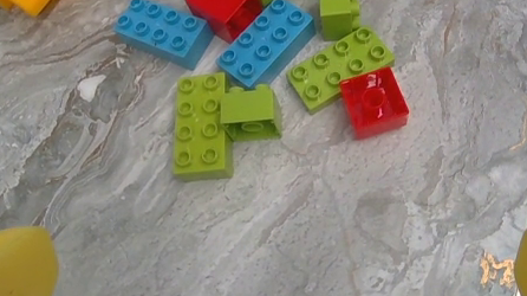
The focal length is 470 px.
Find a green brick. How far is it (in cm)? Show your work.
Position in the image: (357, 55)
Edge pixels: (298, 93), (381, 41)
Size in pixels = sqrt((381 - 298)^2 + (93 - 41)^2) = 98 px
Physical size: about 6.3 cm
Depth = focal length * physical size / size in pixels = 470 * 6.3 / 98 = 30.2 cm
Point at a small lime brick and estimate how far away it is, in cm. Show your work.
Position in the image: (338, 11)
Edge pixels: (320, 8), (358, 6)
Size in pixels = sqrt((358 - 320)^2 + (8 - 6)^2) = 38 px
Physical size: about 2.4 cm
Depth = focal length * physical size / size in pixels = 470 * 2.4 / 38 = 29.7 cm
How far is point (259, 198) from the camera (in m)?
0.275
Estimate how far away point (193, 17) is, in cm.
31.5
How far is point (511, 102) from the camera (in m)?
0.275
